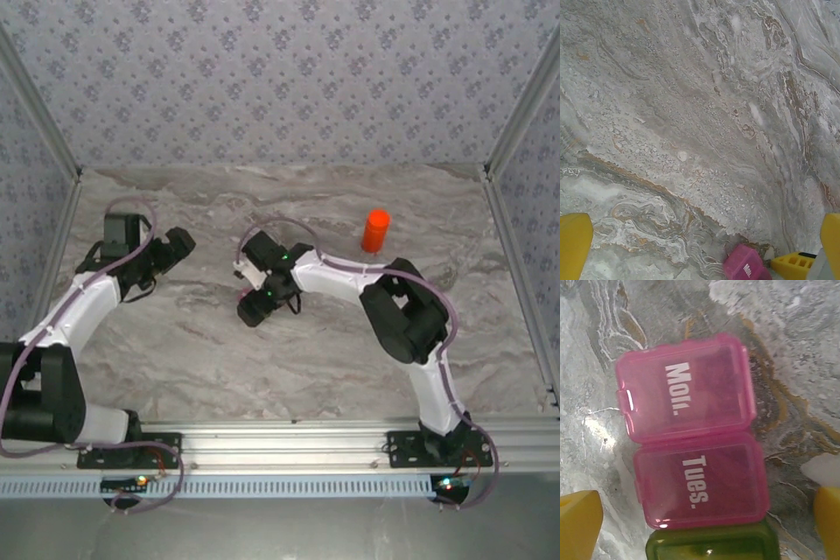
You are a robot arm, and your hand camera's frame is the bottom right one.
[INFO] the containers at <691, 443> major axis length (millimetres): 41
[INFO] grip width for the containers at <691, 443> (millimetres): 28
